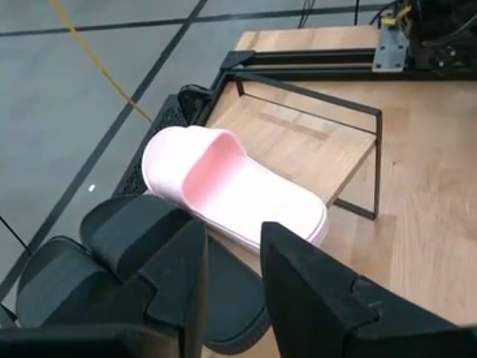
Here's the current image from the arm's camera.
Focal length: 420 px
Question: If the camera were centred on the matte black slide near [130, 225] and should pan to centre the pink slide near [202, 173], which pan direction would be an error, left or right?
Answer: left

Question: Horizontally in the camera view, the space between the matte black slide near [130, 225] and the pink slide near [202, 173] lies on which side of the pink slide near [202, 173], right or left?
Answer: left

